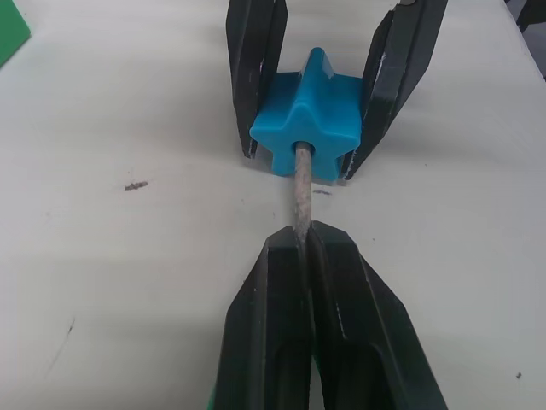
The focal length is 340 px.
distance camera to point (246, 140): 10.9 cm
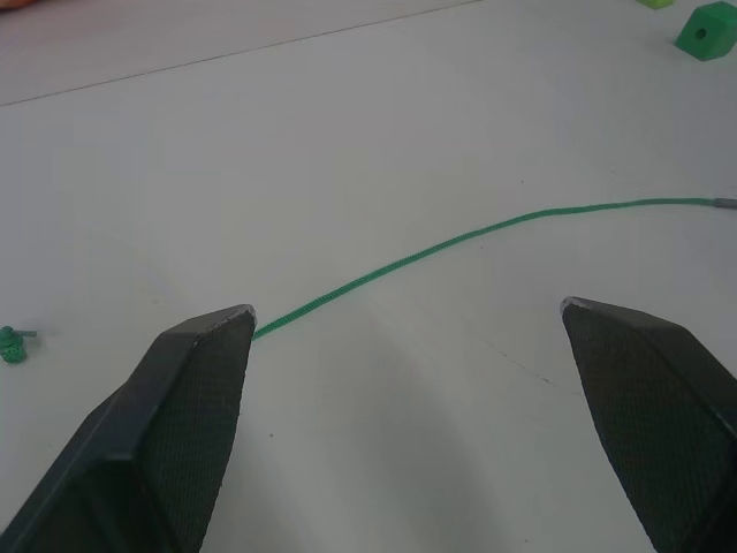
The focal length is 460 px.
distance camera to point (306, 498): 13.8 cm
